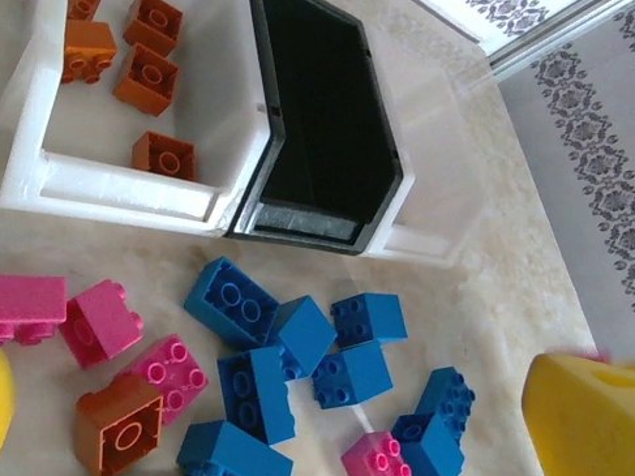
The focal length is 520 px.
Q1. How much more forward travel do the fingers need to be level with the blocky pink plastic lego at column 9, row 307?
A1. 9.3 cm.

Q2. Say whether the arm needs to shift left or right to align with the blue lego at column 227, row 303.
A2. Left.

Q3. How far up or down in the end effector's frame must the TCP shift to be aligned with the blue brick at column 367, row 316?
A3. 15.4 cm down.

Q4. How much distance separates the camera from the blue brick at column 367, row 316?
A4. 34.4 cm.

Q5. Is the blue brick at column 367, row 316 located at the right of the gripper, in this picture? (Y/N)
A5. Y.

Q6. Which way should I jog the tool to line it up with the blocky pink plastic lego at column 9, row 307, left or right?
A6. Left.

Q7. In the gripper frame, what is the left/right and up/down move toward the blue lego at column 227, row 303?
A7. 2.2 cm to the left and 11.0 cm down.

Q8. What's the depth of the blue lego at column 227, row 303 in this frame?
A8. 28.6 cm.

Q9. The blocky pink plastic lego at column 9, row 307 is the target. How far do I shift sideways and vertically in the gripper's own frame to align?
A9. 10.3 cm to the left and 5.9 cm down.

